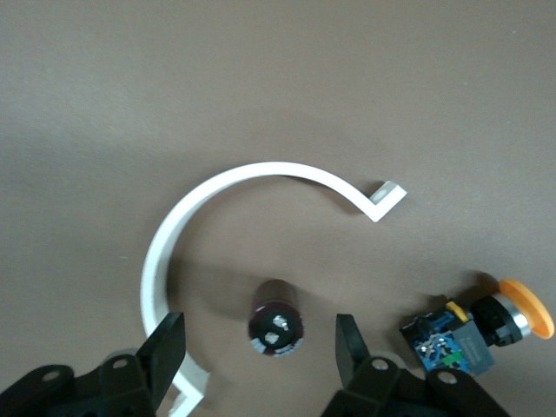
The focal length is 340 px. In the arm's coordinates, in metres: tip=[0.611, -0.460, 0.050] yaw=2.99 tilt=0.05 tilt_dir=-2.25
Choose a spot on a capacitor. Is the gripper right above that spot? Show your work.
Capacitor: at (276, 317)
Going straight down, the gripper lands at: (260, 334)
Gap right in the image ~ 0.008 m
Gap up in the image ~ 0.008 m
Image right, in the arm's axes = (cos(yaw), sin(yaw)) = (cos(2.99), sin(2.99)) = (-0.989, 0.151)
Image up, in the arm's axes = (-sin(yaw), cos(yaw)) = (-0.151, -0.989)
Move = gap right * image right + gap up * image up = 0.008 * (-0.989, 0.151) + 0.008 * (-0.151, -0.989) = (-0.009, -0.007) m
New position = tip + move = (0.611, -0.460) + (-0.009, -0.007) = (0.602, -0.467) m
Distance to move = sqrt((-0.009)**2 + (-0.007)**2) = 0.011 m
Lined up (within 0.02 m)? 0.011 < 0.02, so yes
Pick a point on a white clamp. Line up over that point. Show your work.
White clamp: at (181, 215)
Going straight down, the gripper lands at: (260, 334)
Gap right in the image ~ -0.044 m
Gap up in the image ~ 0.059 m
Image right, in the arm's axes = (cos(yaw), sin(yaw)) = (cos(2.99), sin(2.99)) = (-0.989, 0.151)
Image up, in the arm's axes = (-sin(yaw), cos(yaw)) = (-0.151, -0.989)
Move = gap right * image right + gap up * image up = -0.044 * (-0.989, 0.151) + 0.059 * (-0.151, -0.989) = (0.035, -0.065) m
New position = tip + move = (0.611, -0.460) + (0.035, -0.065) = (0.646, -0.525) m
Distance to move = sqrt(0.035**2 + (-0.065)**2) = 0.074 m
Lined up already (within 0.02 m)? 0.074 >= 0.02, so no
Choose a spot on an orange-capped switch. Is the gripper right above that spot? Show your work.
Orange-capped switch: at (474, 326)
Going straight down, the gripper lands at: (260, 334)
Gap right in the image ~ 0.121 m
Gap up in the image ~ -0.006 m (measured in the arm's xy plane; from this camera angle, the point appears above the landing spot)
Image right, in the arm's axes = (cos(yaw), sin(yaw)) = (cos(2.99), sin(2.99)) = (-0.989, 0.151)
Image up, in the arm's axes = (-sin(yaw), cos(yaw)) = (-0.151, -0.989)
Move = gap right * image right + gap up * image up = 0.121 * (-0.989, 0.151) + (-0.006) * (-0.151, -0.989) = (-0.119, 0.024) m
New position = tip + move = (0.611, -0.460) + (-0.119, 0.024) = (0.492, -0.436) m
Distance to move = sqrt((-0.119)**2 + 0.024**2) = 0.121 m
Lined up (within 0.02 m)? 0.121 >= 0.02, so no
